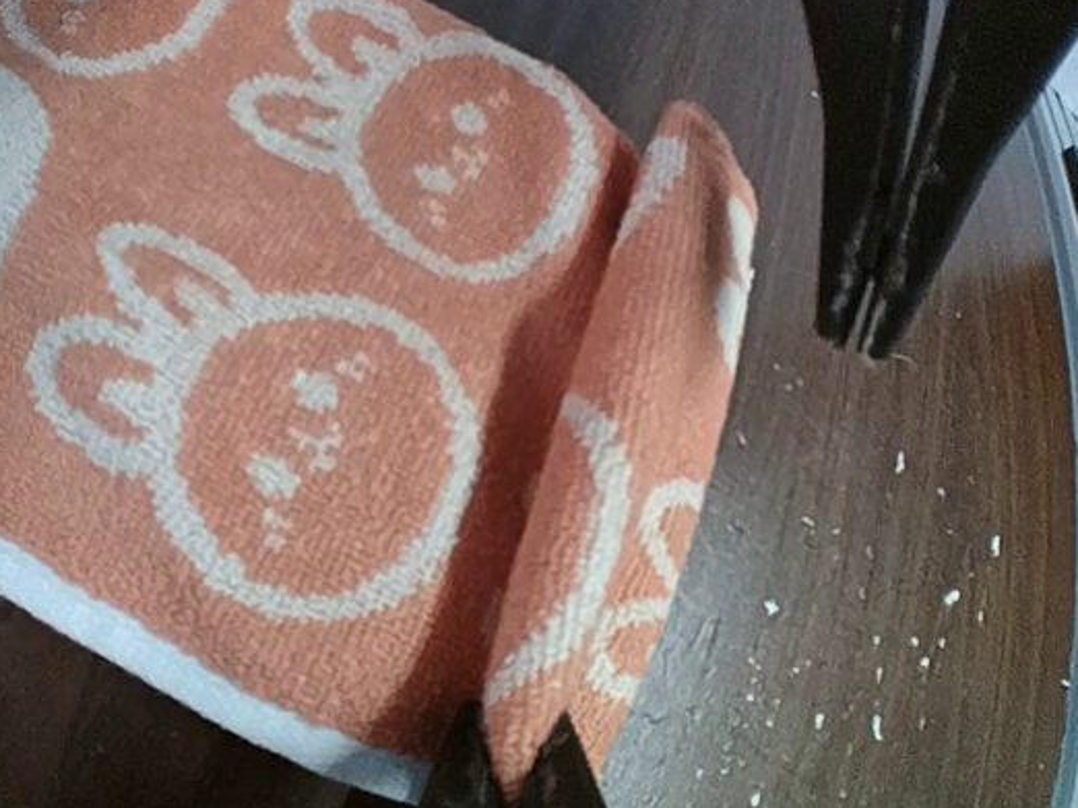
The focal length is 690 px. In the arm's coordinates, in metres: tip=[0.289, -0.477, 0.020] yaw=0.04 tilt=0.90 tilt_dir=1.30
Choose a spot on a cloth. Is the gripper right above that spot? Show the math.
Cloth: at (273, 331)
Spot straight below the gripper: (488, 728)
Error right in the image: about -0.040 m
Error up in the image: about 0.057 m
Image right, in the arm's axes = (cos(yaw), sin(yaw)) = (cos(0.04), sin(0.04)) = (0.999, 0.040)
Image up, in the arm's axes = (-sin(yaw), cos(yaw)) = (-0.040, 0.999)
Move = error right * image right + error up * image up = -0.040 * (0.999, 0.040) + 0.057 * (-0.040, 0.999) = (-0.042, 0.055) m
Goal = tip + move = (0.289, -0.477) + (-0.042, 0.055) = (0.247, -0.422) m
Distance to move = sqrt((-0.042)^2 + 0.055^2) = 0.069 m
Lined up (within 0.02 m)? 0.069 >= 0.02, so no
